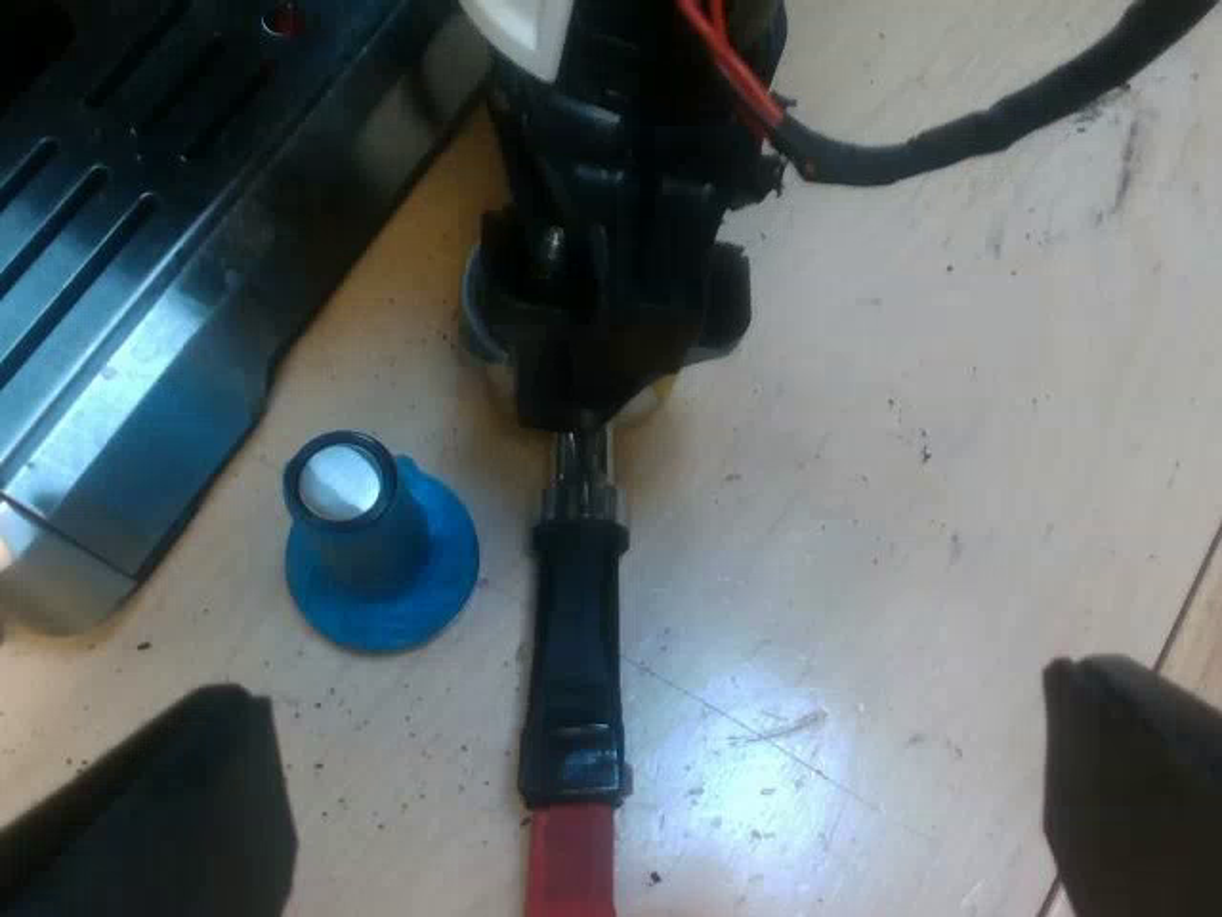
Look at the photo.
- Estimate the distance between the camera and the blue tamper @ (384, 549).
A: 16 cm
B: 26 cm
- B
- How much is the width of the blue tamper @ (384, 549)?
A: 7 cm
B: 10 cm
C: 5 cm
D: 3 cm
- C
